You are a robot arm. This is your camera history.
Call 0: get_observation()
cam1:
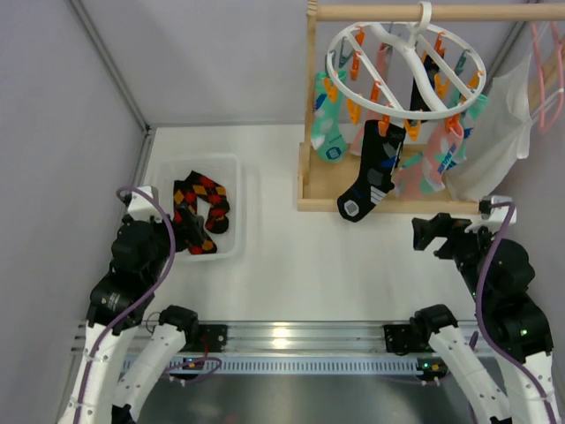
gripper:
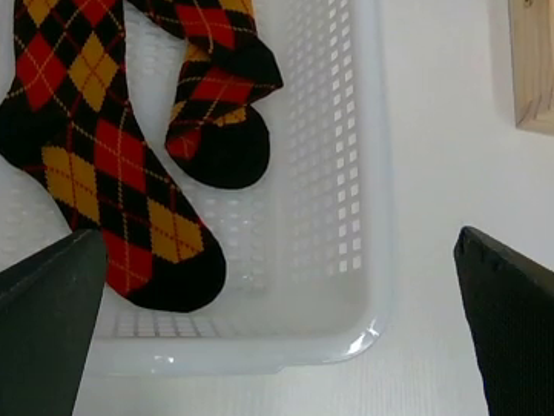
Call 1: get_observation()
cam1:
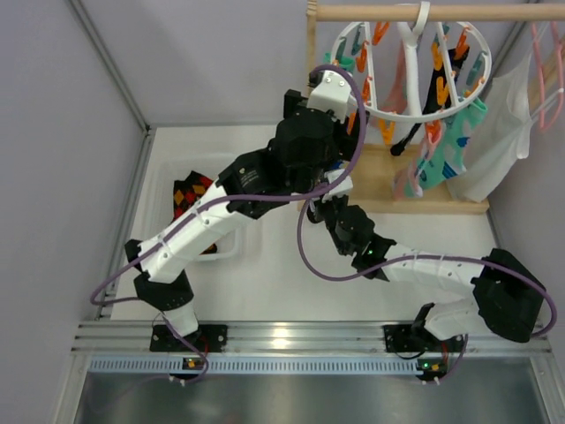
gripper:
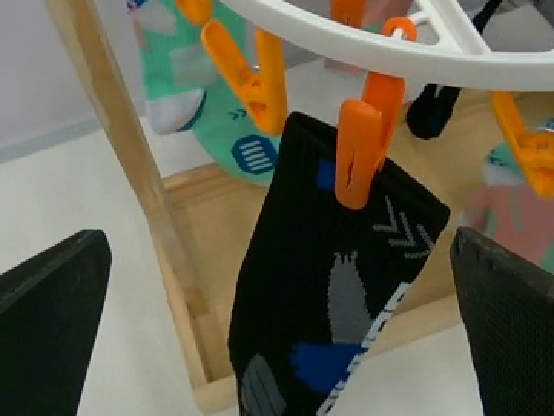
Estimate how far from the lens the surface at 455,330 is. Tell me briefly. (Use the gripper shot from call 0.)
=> 43.4 cm from the camera.
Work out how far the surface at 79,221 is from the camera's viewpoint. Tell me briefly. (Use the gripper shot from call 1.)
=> Maybe 67.7 cm.
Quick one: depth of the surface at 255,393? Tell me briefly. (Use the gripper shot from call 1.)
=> About 33.5 cm.
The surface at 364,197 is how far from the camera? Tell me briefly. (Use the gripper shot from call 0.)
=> Approximately 33.1 cm.
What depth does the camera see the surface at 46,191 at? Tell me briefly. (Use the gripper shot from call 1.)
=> I'd say 69.8 cm.
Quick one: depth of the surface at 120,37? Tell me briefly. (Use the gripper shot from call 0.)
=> Somewhere near 41.9 cm.
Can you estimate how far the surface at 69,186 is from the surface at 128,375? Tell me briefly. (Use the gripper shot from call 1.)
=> That's roughly 23.8 cm.
